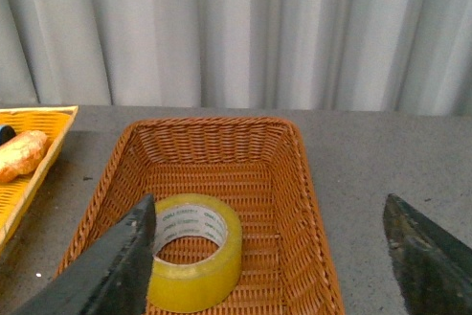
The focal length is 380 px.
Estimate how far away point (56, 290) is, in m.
0.066
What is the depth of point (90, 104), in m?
0.729
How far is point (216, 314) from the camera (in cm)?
35.5
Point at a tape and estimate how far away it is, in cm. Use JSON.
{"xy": [193, 287], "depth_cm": 33.0}
